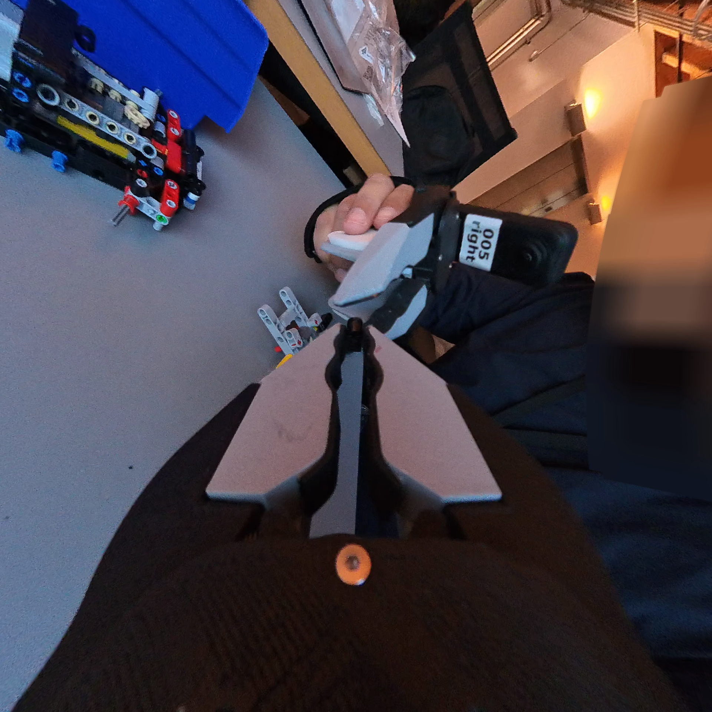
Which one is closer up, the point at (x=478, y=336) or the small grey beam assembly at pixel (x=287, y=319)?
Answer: small grey beam assembly at pixel (x=287, y=319)
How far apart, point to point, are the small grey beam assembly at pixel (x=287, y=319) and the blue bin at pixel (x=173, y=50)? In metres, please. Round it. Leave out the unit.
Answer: 0.19
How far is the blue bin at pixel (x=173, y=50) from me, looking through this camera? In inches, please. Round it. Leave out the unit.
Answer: 8
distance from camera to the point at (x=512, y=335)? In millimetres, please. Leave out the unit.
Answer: 391
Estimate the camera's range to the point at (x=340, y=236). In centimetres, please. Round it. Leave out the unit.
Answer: 18
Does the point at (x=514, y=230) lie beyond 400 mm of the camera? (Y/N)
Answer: N
